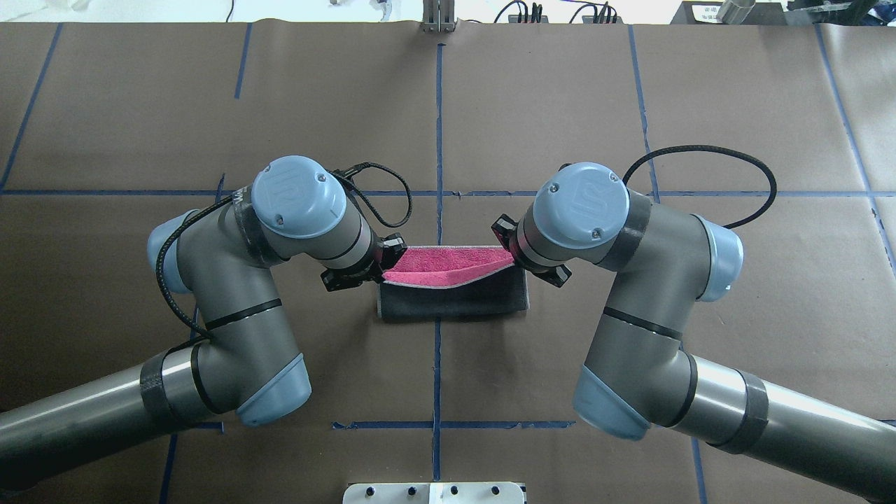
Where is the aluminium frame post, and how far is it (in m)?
(438, 15), 0.992 m
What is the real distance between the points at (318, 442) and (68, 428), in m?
0.356
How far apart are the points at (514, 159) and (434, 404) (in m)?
0.467
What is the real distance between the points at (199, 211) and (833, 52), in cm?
124.0
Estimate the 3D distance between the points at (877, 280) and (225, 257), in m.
1.032
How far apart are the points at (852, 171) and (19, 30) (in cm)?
169.5
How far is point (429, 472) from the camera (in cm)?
73.2
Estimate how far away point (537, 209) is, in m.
0.467
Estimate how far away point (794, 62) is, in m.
1.015
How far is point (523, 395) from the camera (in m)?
0.772
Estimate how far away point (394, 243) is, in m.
0.676
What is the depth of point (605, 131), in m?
0.943
